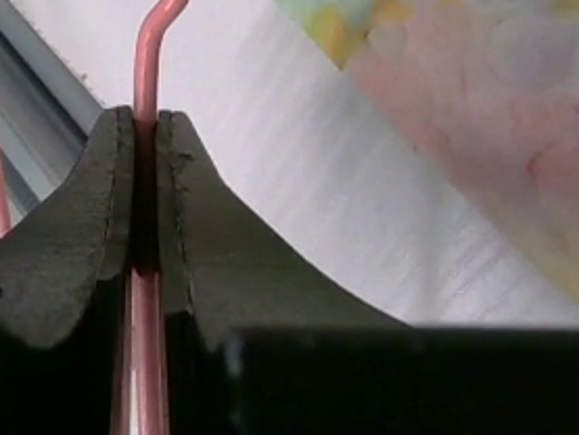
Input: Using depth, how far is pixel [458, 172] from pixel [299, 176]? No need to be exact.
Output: 4 centimetres
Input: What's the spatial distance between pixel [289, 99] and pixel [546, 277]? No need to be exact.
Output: 7 centimetres
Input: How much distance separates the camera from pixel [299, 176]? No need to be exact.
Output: 20 centimetres
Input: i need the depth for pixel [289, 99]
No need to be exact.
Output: 20 centimetres
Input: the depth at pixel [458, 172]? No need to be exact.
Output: 18 centimetres
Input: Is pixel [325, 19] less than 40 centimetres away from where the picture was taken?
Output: Yes
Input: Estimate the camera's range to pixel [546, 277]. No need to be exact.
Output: 17 centimetres
